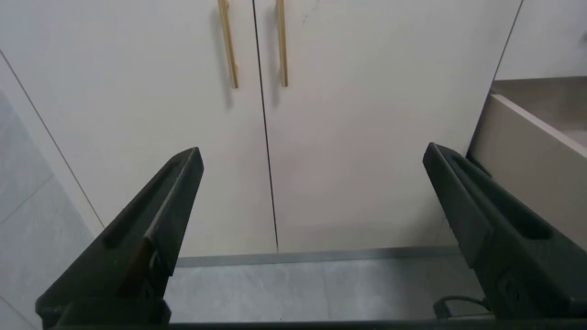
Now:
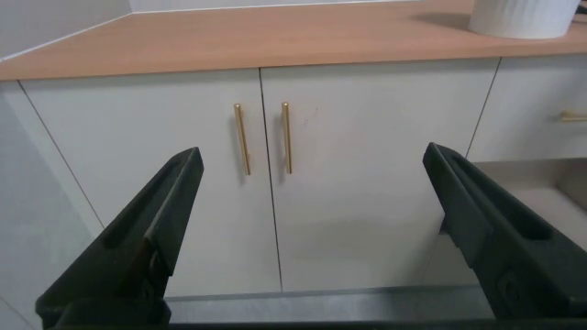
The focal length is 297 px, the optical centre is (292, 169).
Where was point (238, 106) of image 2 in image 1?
out of view
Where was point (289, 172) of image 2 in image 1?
[284, 86]
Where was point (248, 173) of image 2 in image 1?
[235, 87]
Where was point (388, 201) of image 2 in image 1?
[400, 134]
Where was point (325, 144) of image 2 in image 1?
[327, 51]
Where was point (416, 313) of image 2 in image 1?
[430, 280]
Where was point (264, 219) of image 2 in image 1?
[256, 156]
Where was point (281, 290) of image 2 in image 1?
[277, 251]
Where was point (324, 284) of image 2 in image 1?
[325, 245]
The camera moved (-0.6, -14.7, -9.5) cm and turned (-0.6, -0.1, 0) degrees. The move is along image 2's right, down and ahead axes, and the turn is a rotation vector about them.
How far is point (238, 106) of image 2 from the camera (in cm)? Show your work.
Match in image 1: out of view, so can't triangulate
Depth ≈ 48.8 cm
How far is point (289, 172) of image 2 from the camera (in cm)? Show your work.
Match in image 1: (284, 86)
Lens distortion: small
Corrected for the turn = (284, 86) rotated by (0.6, 0.1, 0) degrees = (284, 83)
Disparity in y = 83 − 172 = -89 px
Pixels from centre = 83 − 169 = -86 px
Depth = (focal length × move down − pixels from centre × move ahead) ÷ disparity = (297 × (-14.7) − (-86) × (-9.5)) ÷ (-89) = (-4365.9 − 817) ÷ (-89) = -5182.9 ÷ (-89) = 58.2 cm
